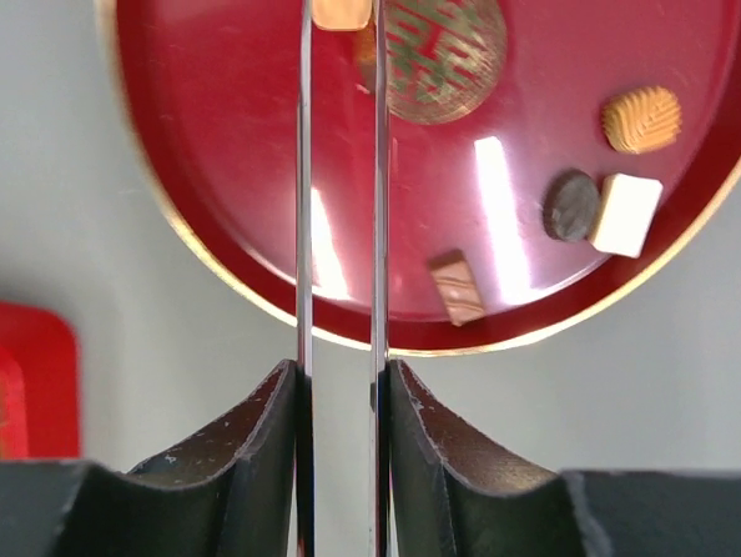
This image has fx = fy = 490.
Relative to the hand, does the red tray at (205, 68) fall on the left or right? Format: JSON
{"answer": "left"}

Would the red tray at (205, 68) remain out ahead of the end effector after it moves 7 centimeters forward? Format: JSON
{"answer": true}

